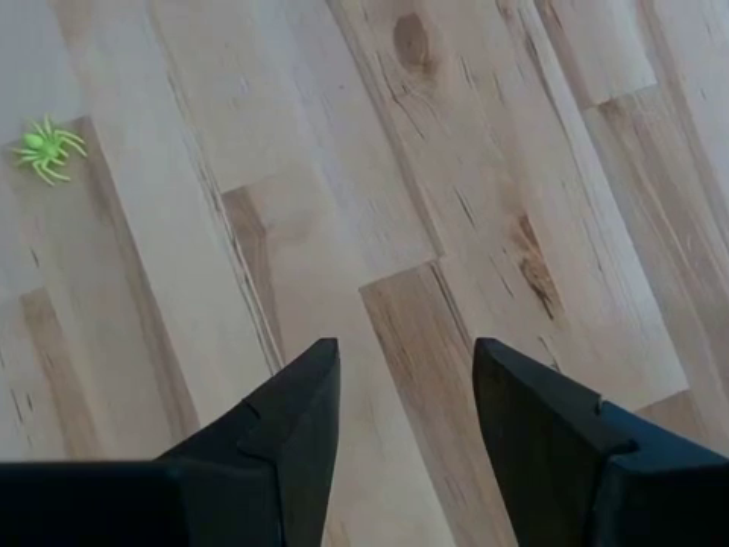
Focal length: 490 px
Query: left/right distance from the fingertips to the green spider
Options: 15.8 cm left | 15.8 cm right
Result: 15.8 cm left
Query: If I want the jaws centered on the green spider vertically in the wrist view, how far up or down do I go?
Options: 3.1 cm up | 3.1 cm down
Result: 3.1 cm up
Query: How far ahead, along the approach direction, is the green spider from the gripper fingers?
Options: 13.5 cm | 25.3 cm
Result: 13.5 cm
